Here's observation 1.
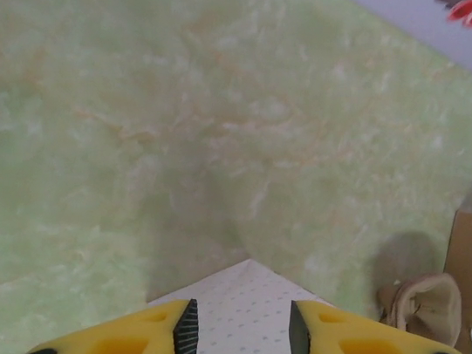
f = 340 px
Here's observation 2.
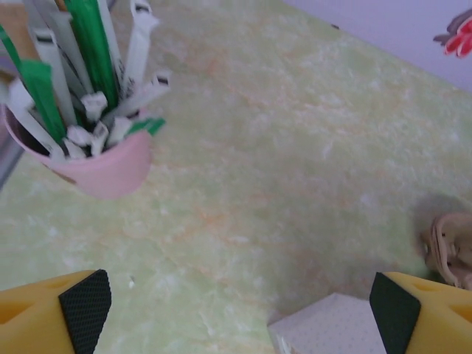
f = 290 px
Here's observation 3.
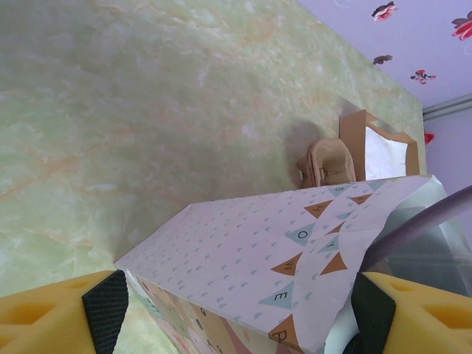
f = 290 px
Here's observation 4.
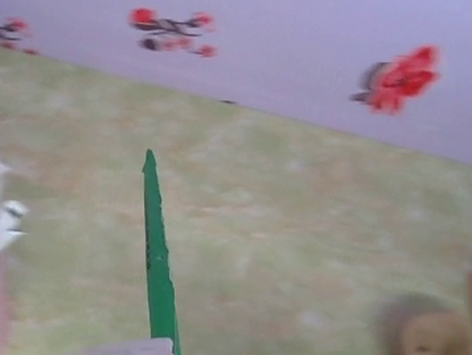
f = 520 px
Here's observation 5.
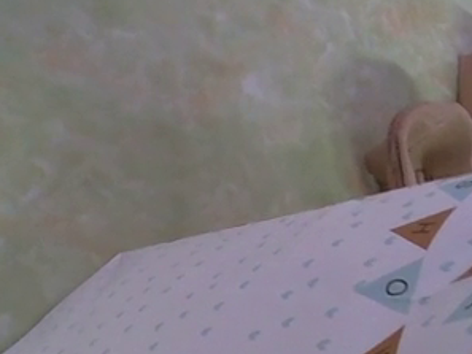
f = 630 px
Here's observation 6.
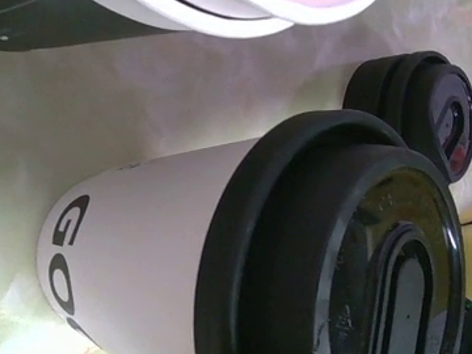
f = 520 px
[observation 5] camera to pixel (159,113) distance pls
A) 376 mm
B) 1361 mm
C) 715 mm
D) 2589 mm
A
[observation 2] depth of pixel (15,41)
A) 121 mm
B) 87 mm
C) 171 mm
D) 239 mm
C
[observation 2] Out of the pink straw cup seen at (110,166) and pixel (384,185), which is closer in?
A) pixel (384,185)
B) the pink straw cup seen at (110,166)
B
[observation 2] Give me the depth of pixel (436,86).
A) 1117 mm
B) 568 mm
B
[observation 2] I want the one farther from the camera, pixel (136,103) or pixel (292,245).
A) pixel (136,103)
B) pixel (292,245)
B
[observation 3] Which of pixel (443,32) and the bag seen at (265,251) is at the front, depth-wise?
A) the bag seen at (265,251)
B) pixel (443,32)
A
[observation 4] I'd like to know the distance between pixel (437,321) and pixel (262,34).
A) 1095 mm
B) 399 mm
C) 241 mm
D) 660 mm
B
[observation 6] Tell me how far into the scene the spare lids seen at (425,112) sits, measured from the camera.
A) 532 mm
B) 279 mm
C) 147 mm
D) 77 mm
B
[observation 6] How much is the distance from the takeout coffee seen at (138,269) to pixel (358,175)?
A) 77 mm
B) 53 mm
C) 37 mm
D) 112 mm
B
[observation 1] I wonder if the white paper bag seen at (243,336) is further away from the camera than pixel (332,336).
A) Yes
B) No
A
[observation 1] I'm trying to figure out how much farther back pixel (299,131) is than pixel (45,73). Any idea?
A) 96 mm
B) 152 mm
A
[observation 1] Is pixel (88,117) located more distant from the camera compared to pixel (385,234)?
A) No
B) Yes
A
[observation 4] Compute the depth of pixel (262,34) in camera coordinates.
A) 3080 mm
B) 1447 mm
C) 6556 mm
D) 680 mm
D
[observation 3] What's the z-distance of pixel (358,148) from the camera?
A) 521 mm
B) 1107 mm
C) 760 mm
A
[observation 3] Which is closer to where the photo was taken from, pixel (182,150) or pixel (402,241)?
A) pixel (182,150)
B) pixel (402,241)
B
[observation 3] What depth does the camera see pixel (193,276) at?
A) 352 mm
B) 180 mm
B
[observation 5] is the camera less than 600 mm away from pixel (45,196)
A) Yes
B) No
A
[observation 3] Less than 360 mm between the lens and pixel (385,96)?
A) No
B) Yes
A
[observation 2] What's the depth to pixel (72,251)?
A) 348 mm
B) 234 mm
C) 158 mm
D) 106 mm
A
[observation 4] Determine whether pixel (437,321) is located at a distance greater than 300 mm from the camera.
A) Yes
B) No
A
